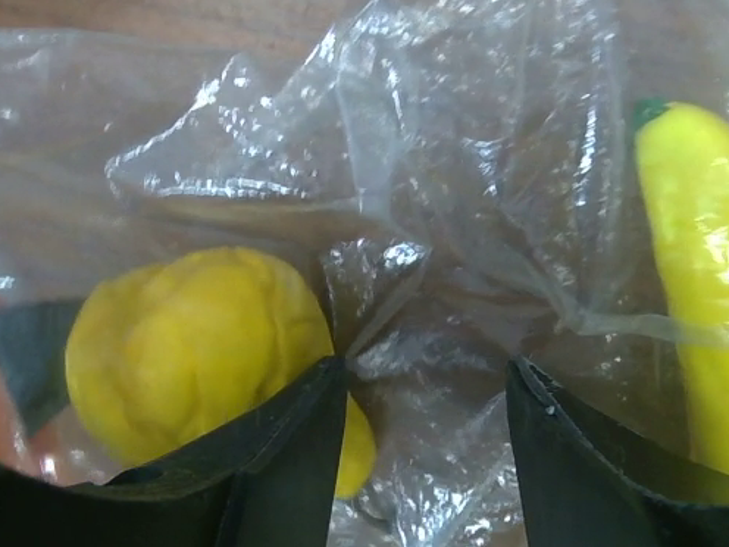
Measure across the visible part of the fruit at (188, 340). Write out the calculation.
Actual span ≈ 6.2 cm
Edges: (72, 399), (304, 283)
Span in the image = √((304 - 72)² + (399 - 283)²) = 259 px
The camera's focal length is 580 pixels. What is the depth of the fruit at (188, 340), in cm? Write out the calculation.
Depth = focal length × actual span / span in the image = 580 × 6.2 / 259 = 13.9 cm
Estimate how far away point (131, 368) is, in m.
0.13
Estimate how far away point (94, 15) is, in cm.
15.9
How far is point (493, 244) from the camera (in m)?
0.15
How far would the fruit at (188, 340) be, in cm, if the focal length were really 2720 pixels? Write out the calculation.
Depth = focal length × actual span / span in the image = 2720 × 6.2 / 259 = 65.1 cm
